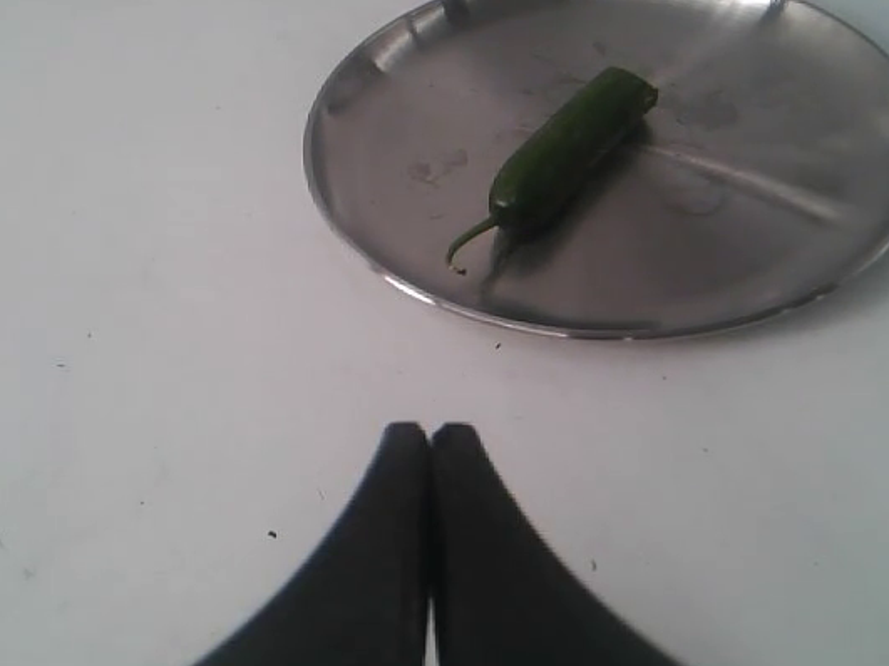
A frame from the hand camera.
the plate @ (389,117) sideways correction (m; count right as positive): -0.017
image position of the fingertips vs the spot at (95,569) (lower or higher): higher
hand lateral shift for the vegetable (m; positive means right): 0.057
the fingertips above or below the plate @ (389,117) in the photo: below
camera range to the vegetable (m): 0.336
